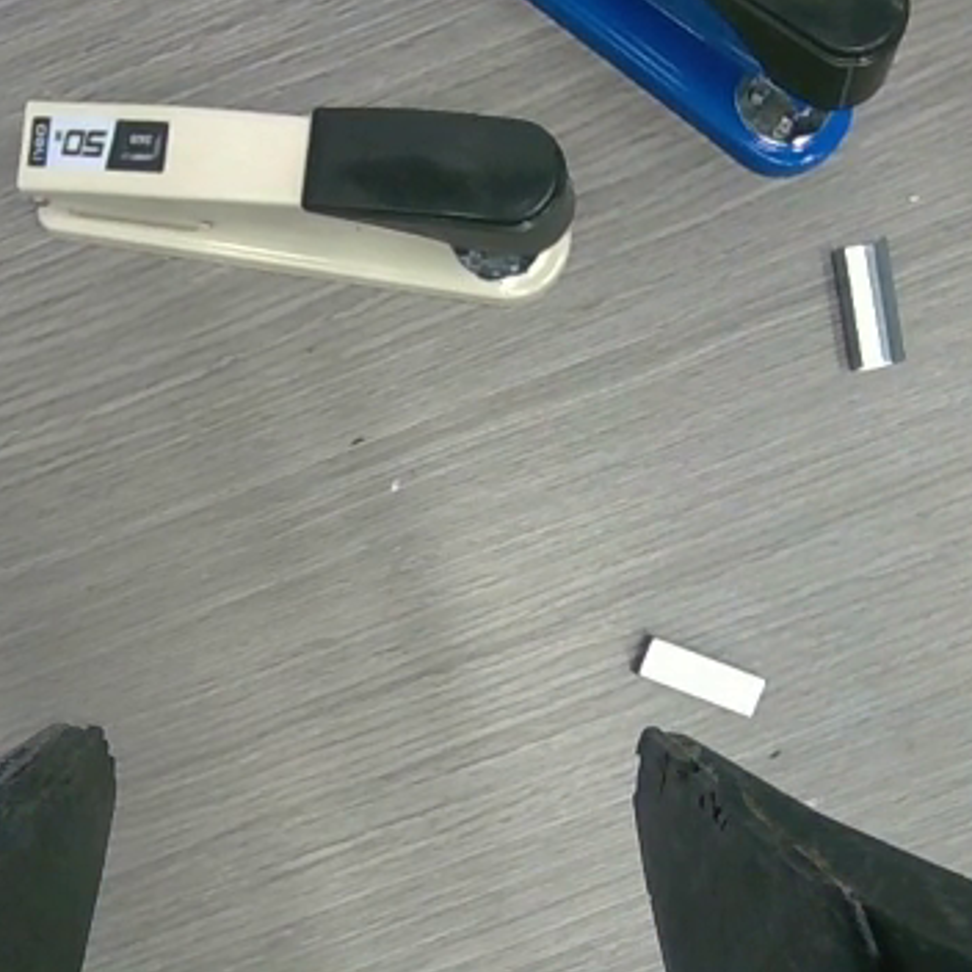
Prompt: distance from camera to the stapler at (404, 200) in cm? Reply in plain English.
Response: Somewhere near 26.1cm.

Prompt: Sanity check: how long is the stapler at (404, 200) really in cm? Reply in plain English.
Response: 14.4cm or so.

